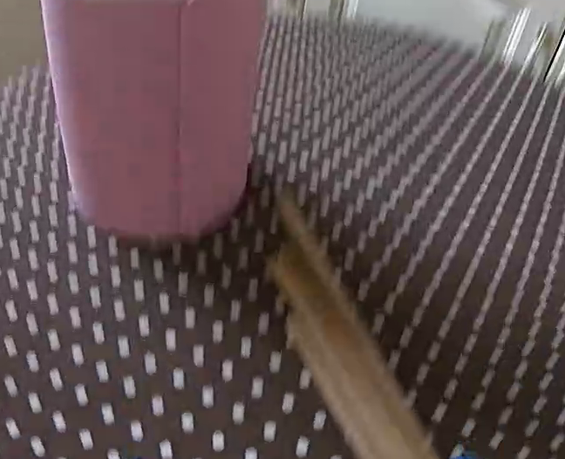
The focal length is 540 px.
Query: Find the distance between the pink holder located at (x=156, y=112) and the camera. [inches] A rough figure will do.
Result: 7 in
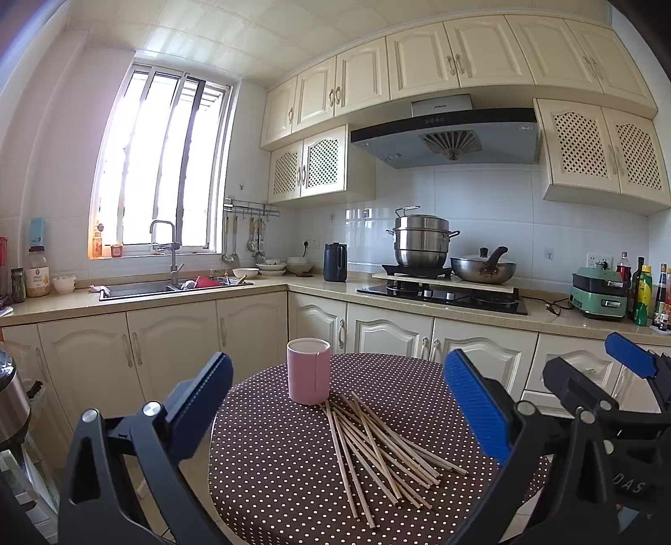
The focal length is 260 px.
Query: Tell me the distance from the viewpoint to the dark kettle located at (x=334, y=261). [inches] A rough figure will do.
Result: 60 in
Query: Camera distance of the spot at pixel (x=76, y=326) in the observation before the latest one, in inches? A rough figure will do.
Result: 8 in
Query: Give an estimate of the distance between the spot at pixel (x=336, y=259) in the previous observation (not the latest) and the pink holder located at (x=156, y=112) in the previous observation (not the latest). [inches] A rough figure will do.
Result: 4 in
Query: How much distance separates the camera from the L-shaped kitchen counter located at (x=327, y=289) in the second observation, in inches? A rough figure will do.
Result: 50 in
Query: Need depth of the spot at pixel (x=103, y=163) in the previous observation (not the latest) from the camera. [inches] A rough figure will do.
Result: 8 in
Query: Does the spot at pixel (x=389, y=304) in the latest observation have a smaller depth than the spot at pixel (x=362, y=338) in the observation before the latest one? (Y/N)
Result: N
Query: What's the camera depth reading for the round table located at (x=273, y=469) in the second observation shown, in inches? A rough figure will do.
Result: 11 in
